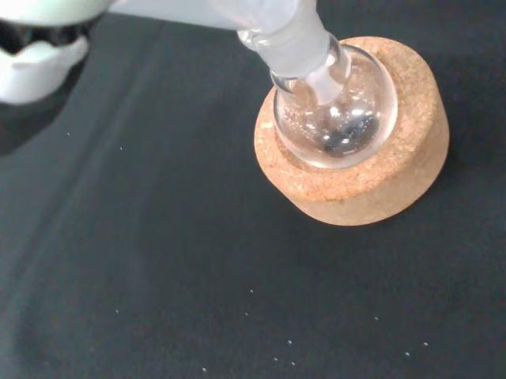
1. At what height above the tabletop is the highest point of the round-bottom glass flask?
6.2 cm
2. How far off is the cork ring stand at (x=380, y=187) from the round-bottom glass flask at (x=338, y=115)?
3.1 cm
